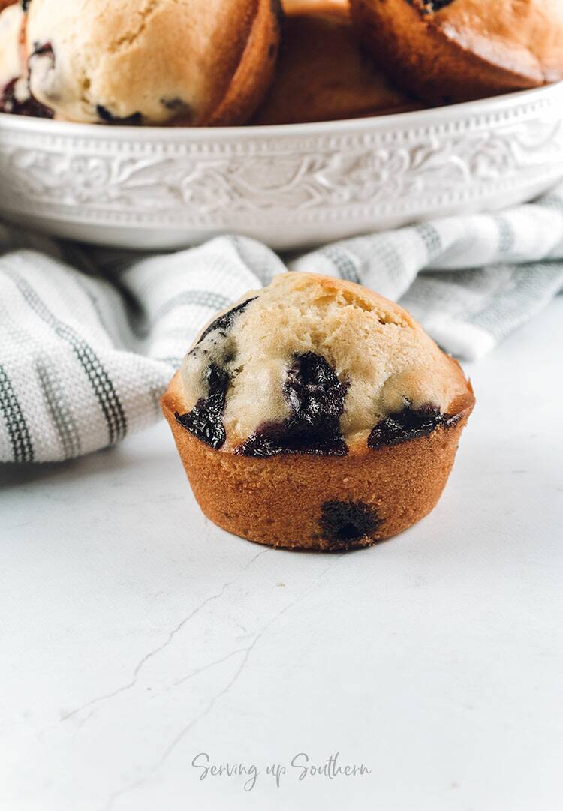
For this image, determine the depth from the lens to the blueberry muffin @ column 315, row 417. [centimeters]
32.5 cm
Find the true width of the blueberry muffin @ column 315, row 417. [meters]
0.070 m
